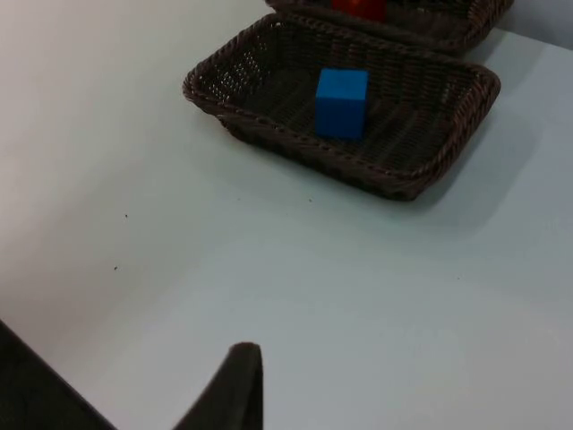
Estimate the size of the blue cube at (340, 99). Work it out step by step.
True size ≈ 6.8 cm
Opposite edges: (338, 137), (343, 70)
Apparent size = sqrt((343 - 338)^2 + (137 - 70)^2) = 67 px
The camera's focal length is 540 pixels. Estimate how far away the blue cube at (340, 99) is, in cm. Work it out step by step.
Depth = focal length * true size / apparent size = 540 * 6.8 / 67 = 54.8 cm
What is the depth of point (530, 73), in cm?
65.3
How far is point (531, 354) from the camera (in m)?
0.419
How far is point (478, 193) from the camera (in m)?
0.531
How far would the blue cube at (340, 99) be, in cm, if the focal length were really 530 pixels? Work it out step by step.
Depth = focal length * true size / apparent size = 530 * 6.8 / 67 = 53.8 cm
